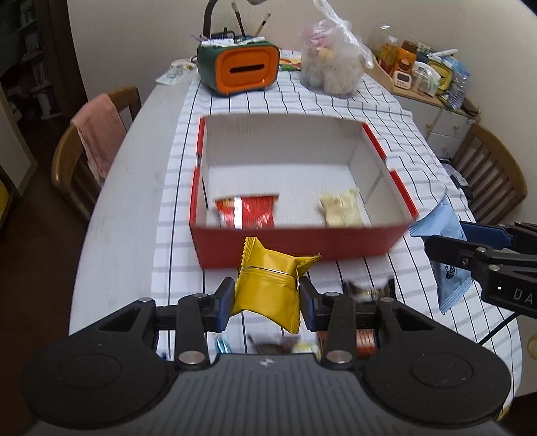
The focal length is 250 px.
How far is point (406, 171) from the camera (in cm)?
48.4
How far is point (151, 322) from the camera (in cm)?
8.1
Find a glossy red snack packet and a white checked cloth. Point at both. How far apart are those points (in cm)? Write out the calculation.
Glossy red snack packet: pixel (239, 212), depth: about 35.1 cm
White checked cloth: pixel (178, 274), depth: about 32.3 cm
Gap across the image: about 11.9 cm
Depth gap = 35.1 - 32.3 = 2.8 cm
Distance = sqrt(gap across the image^2 + depth gap^2) = sqrt(11.9^2 + 2.8^2) = 12.2 cm
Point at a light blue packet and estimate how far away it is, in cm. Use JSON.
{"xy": [453, 282], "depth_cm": 14.0}
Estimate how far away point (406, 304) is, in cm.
32.3
